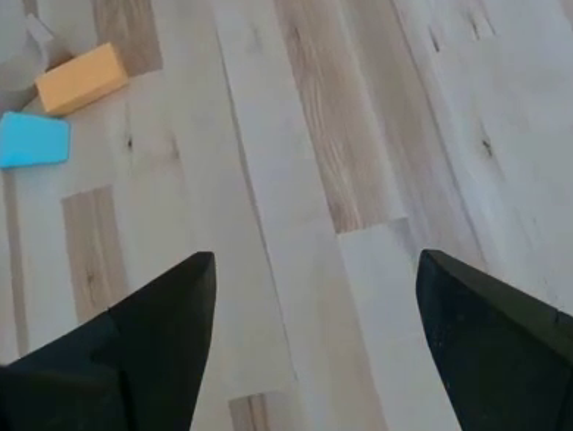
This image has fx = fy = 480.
A gripper closing on the orange block @ (85, 77) needs an opening of about 1.3 inches.
The estimate for the length of the orange block @ (85, 77) is 2.4 inches.
Going straight from the light blue block @ (34, 137) to the orange block @ (85, 77) covers 2.1 inches.
